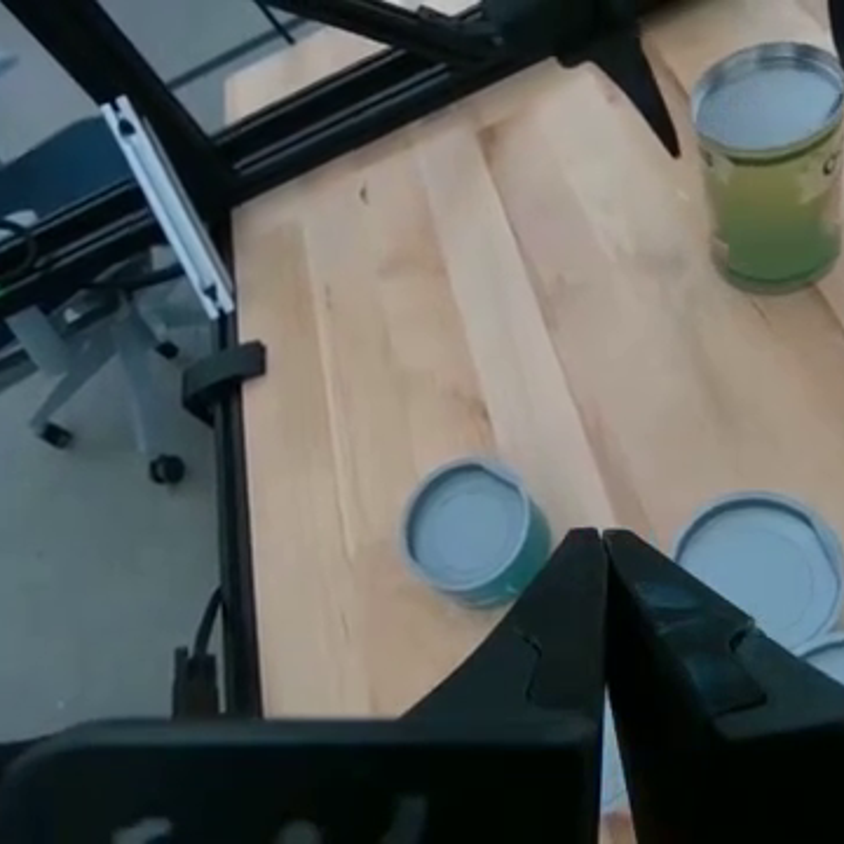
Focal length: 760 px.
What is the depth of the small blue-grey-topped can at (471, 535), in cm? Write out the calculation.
Physical size ≈ 6.0 cm
Endpoints: (427, 580), (521, 486)
Apparent size = sqrt((521 - 427)^2 + (580 - 486)^2) = 133 px
Distance = focal length * physical size / apparent size = 760 * 6.0 / 133 = 34.3 cm
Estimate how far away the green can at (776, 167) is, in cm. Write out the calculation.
Physical size ≈ 5.9 cm
Endpoints: (704, 167), (840, 167)
Apparent size = 840 - 704 = 136 px
Distance = focal length * physical size / apparent size = 760 * 5.9 / 136 = 33.0 cm
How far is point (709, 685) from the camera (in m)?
0.06
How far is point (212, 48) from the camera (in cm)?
262.0
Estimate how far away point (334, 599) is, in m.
0.39
